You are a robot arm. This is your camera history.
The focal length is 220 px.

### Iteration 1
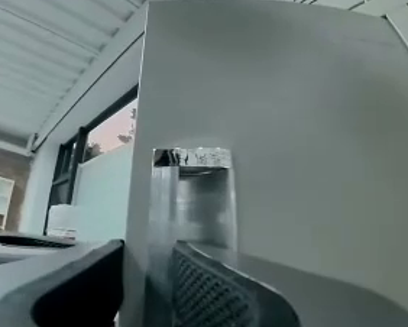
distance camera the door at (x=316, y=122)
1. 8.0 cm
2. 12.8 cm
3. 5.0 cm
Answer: 2
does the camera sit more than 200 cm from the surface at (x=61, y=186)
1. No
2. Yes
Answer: 2
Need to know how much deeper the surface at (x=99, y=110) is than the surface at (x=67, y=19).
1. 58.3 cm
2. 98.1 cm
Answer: 2

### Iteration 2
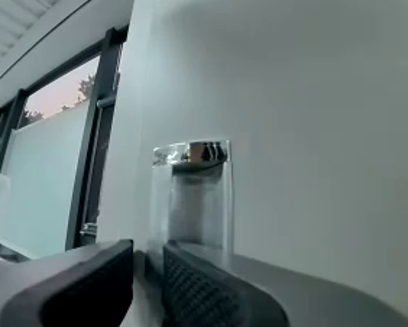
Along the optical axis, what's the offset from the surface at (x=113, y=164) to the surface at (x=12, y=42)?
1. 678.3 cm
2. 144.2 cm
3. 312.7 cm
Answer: 2
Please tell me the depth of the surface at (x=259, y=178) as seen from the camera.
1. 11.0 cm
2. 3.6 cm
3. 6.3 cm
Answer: 1
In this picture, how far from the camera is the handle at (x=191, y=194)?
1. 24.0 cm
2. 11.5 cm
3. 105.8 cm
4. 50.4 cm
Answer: 2
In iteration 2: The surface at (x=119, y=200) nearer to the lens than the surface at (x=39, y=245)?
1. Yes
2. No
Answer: 1
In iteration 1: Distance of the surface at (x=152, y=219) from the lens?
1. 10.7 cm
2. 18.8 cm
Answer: 1
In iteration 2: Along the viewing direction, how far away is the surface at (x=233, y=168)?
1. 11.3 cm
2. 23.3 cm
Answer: 1
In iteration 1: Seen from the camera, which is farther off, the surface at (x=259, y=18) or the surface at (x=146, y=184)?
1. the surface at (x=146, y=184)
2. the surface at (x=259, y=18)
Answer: 2
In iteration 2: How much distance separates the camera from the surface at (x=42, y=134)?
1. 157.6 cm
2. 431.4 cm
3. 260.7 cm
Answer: 1
